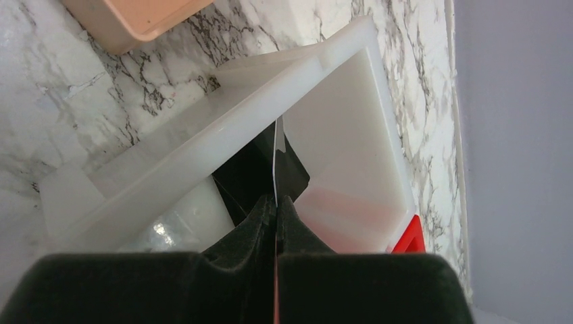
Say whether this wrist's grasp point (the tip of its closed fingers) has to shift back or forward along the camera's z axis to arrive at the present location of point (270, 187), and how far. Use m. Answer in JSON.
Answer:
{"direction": "forward", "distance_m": 0.045}

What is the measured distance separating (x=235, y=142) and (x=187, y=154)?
15 mm

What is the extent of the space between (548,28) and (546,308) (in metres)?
0.51

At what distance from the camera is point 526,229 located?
0.47 m

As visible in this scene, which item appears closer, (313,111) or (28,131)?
(28,131)

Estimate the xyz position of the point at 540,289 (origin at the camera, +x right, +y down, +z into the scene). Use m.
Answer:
(0.455, 0.227, 0.522)

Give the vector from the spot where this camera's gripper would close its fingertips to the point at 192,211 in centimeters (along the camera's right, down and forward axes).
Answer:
(-4.9, 0.8, 1.5)

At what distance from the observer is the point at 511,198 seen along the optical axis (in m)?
0.46

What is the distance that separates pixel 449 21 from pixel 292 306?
0.42 metres

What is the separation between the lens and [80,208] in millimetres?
75

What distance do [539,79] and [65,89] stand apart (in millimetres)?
464

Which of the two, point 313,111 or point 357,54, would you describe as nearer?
point 357,54

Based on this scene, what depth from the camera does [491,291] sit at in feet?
1.99

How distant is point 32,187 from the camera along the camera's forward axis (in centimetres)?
11.7

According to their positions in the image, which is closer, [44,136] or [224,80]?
[44,136]

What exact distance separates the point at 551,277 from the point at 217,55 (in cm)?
64.2

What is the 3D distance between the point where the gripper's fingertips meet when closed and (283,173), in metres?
0.05

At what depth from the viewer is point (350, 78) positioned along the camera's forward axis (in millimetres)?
132

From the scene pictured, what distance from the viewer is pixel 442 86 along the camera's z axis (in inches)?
14.48

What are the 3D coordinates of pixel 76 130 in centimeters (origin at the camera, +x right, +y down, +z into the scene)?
(-9.1, -1.4, 12.4)

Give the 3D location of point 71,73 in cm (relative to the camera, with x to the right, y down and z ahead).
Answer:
(-9.0, -3.8, 12.0)

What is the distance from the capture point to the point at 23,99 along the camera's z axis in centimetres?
11.2

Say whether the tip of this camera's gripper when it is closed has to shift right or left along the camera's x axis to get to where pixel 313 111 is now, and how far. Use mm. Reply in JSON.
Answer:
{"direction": "right", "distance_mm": 19}

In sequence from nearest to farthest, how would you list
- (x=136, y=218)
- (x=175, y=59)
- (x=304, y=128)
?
1. (x=136, y=218)
2. (x=175, y=59)
3. (x=304, y=128)

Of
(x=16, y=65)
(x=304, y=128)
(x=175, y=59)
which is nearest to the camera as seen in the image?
(x=16, y=65)

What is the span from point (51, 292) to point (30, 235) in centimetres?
11.3

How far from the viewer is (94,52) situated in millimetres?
124
